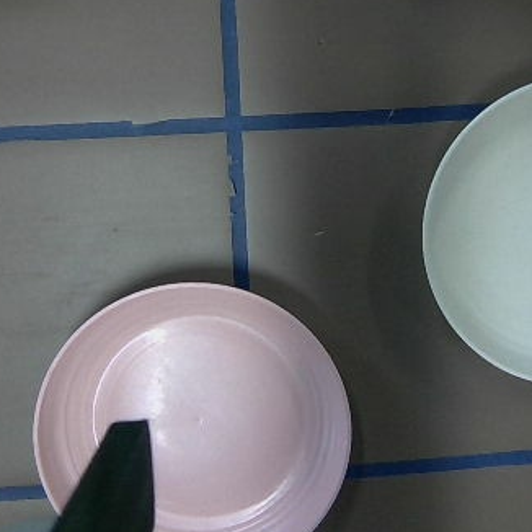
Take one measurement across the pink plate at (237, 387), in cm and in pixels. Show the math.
Actual span ≈ 20.6 cm
Edges: (35, 417), (350, 417)
Span in pixels = 350 - 35 = 315 px
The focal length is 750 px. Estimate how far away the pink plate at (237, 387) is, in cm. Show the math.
Distance from the camera = focal length · actual span / span in pixels = 750 · 20.6 / 315 = 49.0 cm
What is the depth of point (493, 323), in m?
0.51
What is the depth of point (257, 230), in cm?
50.0
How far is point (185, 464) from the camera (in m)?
0.52
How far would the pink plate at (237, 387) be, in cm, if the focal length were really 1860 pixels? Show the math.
Distance from the camera = focal length · actual span / span in pixels = 1860 · 20.6 / 315 = 121.6 cm
